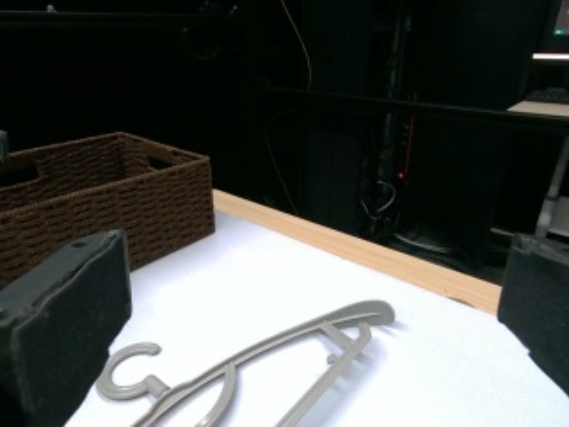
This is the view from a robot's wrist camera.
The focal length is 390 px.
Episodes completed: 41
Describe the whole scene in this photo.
A grey clothes hanger lies on a white tabletop with a light wood-coloured edge, and a brown woven basket sits at the left. Dark gripper fingers show at both sides of the view. The background is mostly black, with some cables and a small red light.
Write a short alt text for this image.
Grey hanger and brown basket on a white table
Which of the spot at pixel (377, 212) and the spot at pixel (555, 32) is the camera farther from?
The spot at pixel (377, 212)
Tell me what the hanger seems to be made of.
It seems to be made of plastic.
Depth of the spot at pixel (340, 157) from the viewer, in m? A rough figure will do.
Approximately 1.6 meters
What depth would a depth sensor at the camera report for the basket at (32, 214), in m? A rough figure will do.
Approximately 0.4 meters
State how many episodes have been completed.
41 episodes have been completed.
Please determine whether the spot at pixel (409, 91) is closer to the camera than the spot at pixel (272, 321). (yes/no)
No
